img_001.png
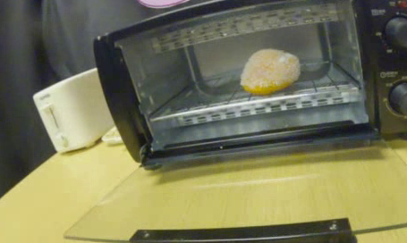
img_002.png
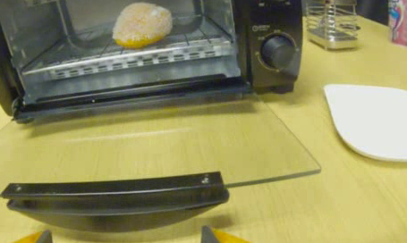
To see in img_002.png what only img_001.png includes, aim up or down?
up
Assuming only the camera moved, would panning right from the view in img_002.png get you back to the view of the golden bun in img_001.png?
no
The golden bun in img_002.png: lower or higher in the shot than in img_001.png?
higher
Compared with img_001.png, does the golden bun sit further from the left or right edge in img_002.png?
right
